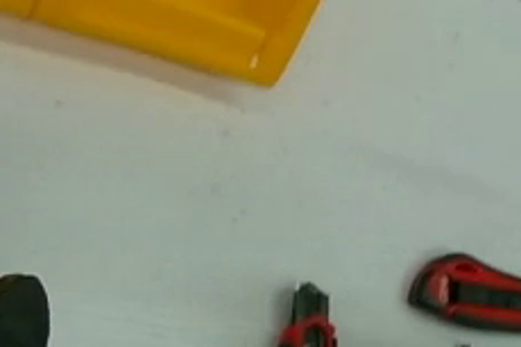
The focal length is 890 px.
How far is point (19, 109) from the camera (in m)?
0.394
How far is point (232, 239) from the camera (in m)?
0.435
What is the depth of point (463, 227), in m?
0.514
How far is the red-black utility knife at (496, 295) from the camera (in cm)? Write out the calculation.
Physical size ≈ 3.3 cm
Edges: (487, 330), (502, 273)
Apparent size = sqrt((502 - 487)^2 + (330 - 273)^2) = 59 px
Depth = focal length * physical size / apparent size = 890 * 3.3 / 59 = 49.8 cm
